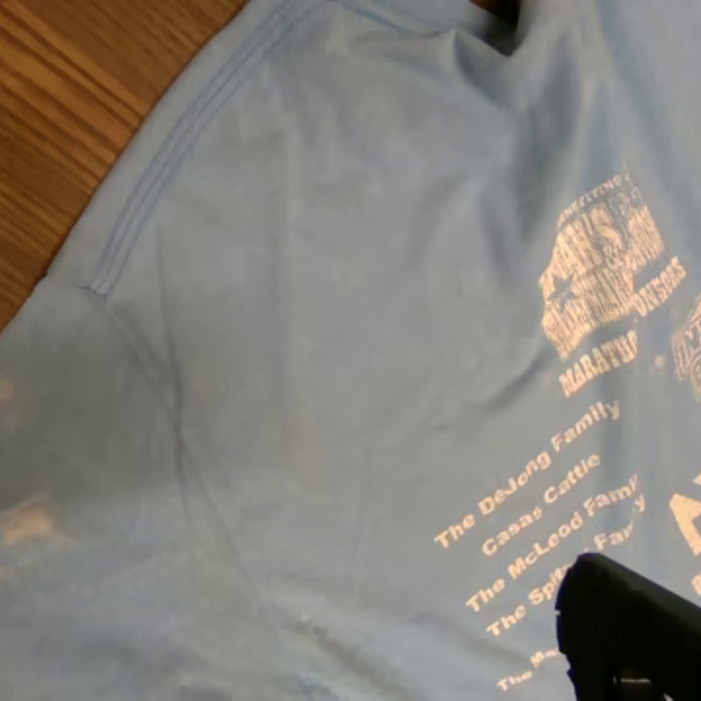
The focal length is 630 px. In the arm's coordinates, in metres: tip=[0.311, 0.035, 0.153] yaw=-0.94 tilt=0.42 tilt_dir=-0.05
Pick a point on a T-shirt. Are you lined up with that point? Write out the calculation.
T-shirt: at (442, 337)
Spot straight below the gripper: (153, 385)
Gap right in the image ≈ 0.123 m
Gap up in the image ≈ 0.016 m
Image right, in the arm's axes = (cos(yaw), sin(yaw)) = (cos(-0.94), sin(-0.94)) = (0.590, -0.808)
Image up, in the arm's axes = (-sin(yaw), cos(yaw)) = (0.808, 0.590)
Move = gap right × image right + gap up × image up = 0.123 × (0.590, -0.808) + 0.016 × (0.808, 0.590) = (0.085, -0.090) m
Target = tip + move = (0.311, 0.035) + (0.085, -0.090) = (0.396, -0.055) m
Length of the move = √(0.085² + (-0.090)²) = 0.124 m
Lined up (within 0.02 m)? 0.124 ≥ 0.02, so no
